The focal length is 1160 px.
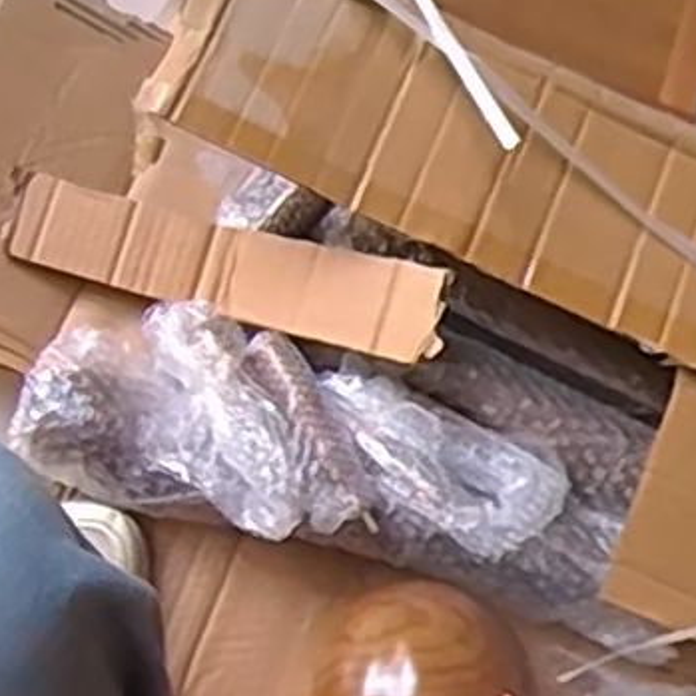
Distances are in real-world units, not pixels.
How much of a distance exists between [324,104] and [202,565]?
306mm

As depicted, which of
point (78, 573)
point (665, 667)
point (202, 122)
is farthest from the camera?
point (665, 667)

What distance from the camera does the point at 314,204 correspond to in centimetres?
78.8

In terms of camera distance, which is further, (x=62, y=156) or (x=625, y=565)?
(x=62, y=156)

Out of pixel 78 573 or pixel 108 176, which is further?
pixel 108 176

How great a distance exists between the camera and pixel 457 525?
2.263 feet

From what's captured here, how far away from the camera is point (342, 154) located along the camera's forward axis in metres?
0.708

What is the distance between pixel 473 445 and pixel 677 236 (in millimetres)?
181

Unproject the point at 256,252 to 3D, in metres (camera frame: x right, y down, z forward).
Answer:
(-0.061, -0.064, 0.766)

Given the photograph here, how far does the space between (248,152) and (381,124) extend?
0.085 metres

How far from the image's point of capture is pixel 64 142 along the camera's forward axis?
2.644ft

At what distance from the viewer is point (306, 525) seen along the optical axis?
725 mm

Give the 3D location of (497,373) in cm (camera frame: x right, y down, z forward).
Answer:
(9.3, 1.5, 75.7)

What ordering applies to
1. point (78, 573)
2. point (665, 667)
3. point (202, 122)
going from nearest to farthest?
1. point (78, 573)
2. point (202, 122)
3. point (665, 667)

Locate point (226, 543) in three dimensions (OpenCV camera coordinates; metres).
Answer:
(-0.081, 0.128, 0.773)

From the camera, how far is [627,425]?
2.558 feet

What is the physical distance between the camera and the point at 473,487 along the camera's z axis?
28.47 inches

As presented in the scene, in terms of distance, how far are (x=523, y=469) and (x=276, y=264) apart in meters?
0.199

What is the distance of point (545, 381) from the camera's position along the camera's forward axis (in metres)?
0.775

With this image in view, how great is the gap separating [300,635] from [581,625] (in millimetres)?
179

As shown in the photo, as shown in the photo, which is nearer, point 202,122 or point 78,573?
point 78,573

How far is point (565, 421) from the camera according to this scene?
759 mm

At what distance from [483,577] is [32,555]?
1.570 ft
